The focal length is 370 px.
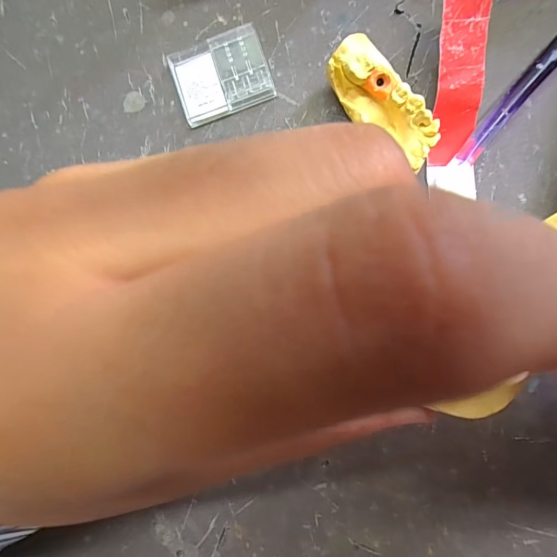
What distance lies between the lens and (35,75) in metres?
0.186

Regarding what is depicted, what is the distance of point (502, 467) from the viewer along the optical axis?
0.550ft

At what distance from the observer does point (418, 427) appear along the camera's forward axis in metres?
0.171

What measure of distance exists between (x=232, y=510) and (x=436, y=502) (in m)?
0.096

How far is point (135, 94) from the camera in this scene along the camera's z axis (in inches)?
7.16

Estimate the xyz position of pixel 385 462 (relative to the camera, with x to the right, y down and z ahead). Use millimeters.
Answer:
(50, 86, 173)

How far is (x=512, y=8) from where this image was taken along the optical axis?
0.166 m

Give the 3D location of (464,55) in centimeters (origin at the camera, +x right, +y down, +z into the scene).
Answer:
(7.7, -9.3, 15.3)

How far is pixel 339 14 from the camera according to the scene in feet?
0.567

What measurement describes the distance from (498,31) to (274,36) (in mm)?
102

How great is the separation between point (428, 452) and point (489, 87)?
0.169 meters

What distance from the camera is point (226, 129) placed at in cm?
17.8

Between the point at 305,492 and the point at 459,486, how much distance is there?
71 millimetres

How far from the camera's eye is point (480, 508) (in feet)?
0.554

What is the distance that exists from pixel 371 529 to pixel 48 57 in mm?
279

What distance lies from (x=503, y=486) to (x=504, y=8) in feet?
0.709

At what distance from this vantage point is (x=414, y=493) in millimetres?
172

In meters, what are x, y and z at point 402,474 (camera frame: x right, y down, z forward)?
(0.058, 0.092, 0.172)

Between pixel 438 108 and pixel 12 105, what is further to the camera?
pixel 12 105

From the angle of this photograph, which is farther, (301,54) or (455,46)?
(301,54)
